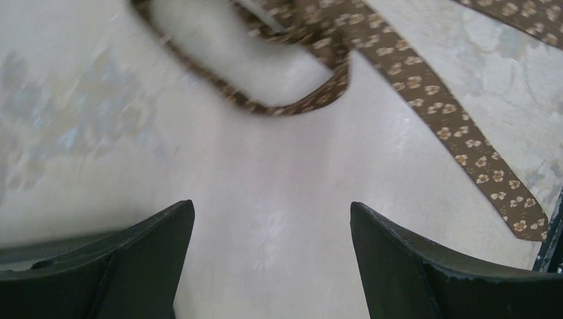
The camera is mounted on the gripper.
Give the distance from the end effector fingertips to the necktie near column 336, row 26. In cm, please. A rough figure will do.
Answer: 17 cm
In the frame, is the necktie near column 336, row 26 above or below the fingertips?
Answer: above
